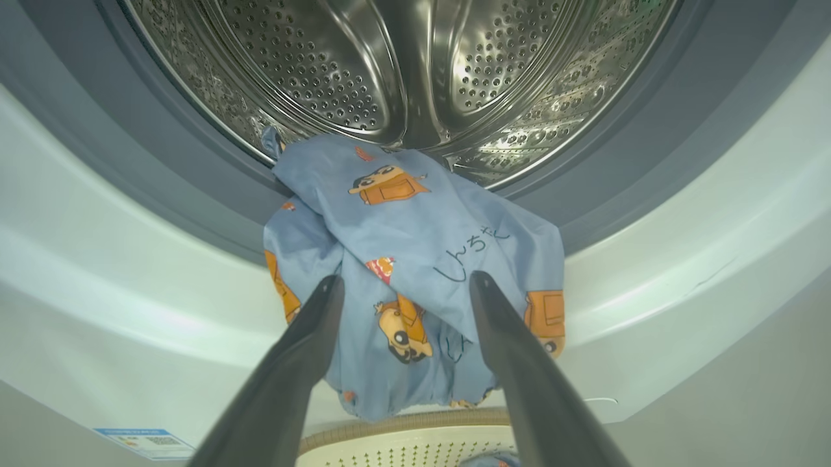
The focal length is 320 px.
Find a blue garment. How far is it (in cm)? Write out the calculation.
Position in the image: (416, 233)
Opposite edges: (271, 274), (563, 268)
Size in the image = √((563 - 271)² + (274 - 268)²) = 292 px
Physical size ≈ 14.9 cm
Depth = focal length · physical size / size in the image = 320 · 14.9 / 292 = 16.3 cm
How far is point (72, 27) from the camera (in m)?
0.116
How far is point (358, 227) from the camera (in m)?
0.164
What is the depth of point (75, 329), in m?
0.170
